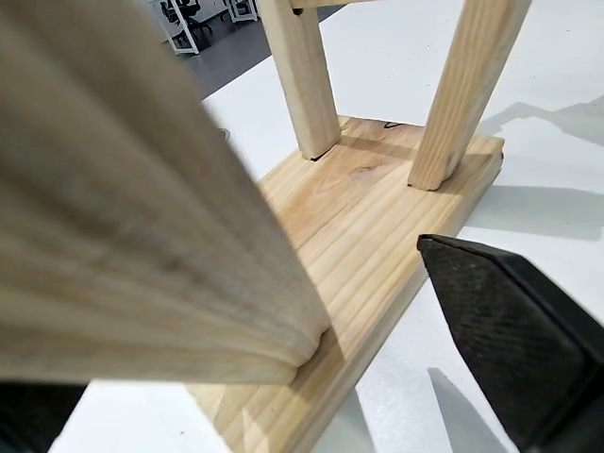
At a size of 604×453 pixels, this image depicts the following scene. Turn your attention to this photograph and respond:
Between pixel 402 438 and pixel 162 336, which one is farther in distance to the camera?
pixel 402 438

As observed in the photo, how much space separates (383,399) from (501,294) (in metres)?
0.093

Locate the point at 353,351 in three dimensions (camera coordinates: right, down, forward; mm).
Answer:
(22, 45, 112)

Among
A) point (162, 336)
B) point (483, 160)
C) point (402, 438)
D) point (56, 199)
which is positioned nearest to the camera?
point (56, 199)

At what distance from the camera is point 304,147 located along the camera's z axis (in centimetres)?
23.5

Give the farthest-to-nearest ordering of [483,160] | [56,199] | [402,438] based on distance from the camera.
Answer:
[483,160]
[402,438]
[56,199]

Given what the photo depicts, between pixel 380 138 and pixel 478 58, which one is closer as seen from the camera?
pixel 478 58

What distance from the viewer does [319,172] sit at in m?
0.220

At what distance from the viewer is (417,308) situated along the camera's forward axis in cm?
16.1

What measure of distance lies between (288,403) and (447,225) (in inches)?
4.38

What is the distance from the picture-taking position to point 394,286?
0.124 meters

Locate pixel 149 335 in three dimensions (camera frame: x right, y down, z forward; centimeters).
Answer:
(-3.1, 2.1, 6.0)

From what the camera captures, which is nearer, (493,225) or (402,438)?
(402,438)

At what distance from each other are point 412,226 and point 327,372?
8.2cm

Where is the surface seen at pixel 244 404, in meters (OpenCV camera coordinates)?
(-0.022, 0.069, 0.117)

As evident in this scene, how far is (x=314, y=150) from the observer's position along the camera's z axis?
233 millimetres

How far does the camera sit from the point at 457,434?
113 mm

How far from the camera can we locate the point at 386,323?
121mm

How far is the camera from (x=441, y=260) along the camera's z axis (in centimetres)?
8.4

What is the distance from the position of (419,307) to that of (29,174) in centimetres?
16.9

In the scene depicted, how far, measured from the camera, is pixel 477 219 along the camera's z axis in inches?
7.43

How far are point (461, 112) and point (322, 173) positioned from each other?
9.3 cm

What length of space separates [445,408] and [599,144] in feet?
0.691
